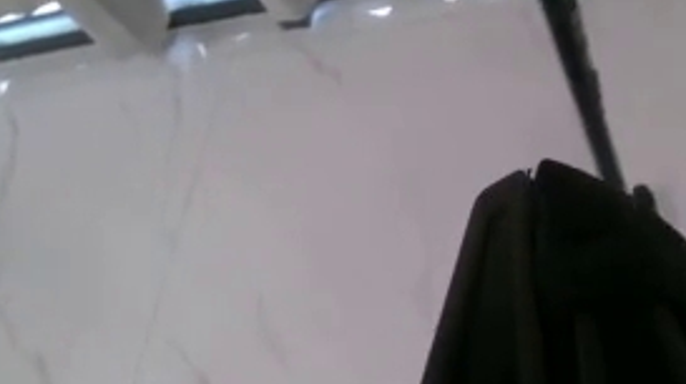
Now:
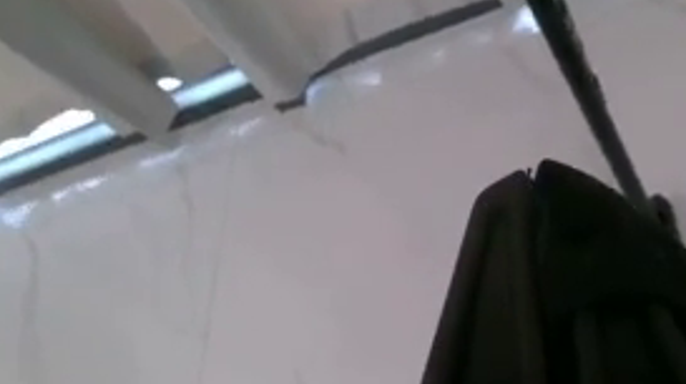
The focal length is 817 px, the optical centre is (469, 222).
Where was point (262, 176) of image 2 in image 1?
[255, 94]
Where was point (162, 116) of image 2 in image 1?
[154, 21]
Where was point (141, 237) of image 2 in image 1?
[125, 134]
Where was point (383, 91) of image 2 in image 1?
[390, 25]
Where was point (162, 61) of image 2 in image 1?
out of view
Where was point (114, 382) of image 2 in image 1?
[78, 276]
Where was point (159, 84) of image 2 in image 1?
out of view
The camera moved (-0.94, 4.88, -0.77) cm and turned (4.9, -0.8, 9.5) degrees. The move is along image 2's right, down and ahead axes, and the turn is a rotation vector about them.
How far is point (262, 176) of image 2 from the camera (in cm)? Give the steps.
Same point in image 1: (255, 94)
Lens distortion: small
With the camera's turn undone = (255, 94) rotated by (-4.9, 0.8, -9.5) degrees = (256, 200)
Parallax in y = 200 - 176 = 24 px
Pixels from centre = 200 - 222 = -22 px
Depth = (focal length · move down - pixels from centre · move ahead) / parallax = (817 · 4.88 - (-22) · (-0.77)) / 24 = (3986.96 - 16.94) / 24 = 3970.02 / 24 = 165.4 cm
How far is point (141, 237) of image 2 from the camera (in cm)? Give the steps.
Same point in image 1: (125, 134)
Lens distortion: small
With the camera's turn undone = (125, 134) rotated by (-4.9, 0.8, -9.5) degrees = (135, 261)
Parallax in y = 261 - 237 = 24 px
Pixels from centre = 261 - 222 = 39 px
Depth = (focal length · move down - pixels from centre · move ahead) / parallax = (817 · 4.88 - 39 · (-0.77)) / 24 = (3986.96 - (-30.03)) / 24 = 4016.99 / 24 = 167.4 cm
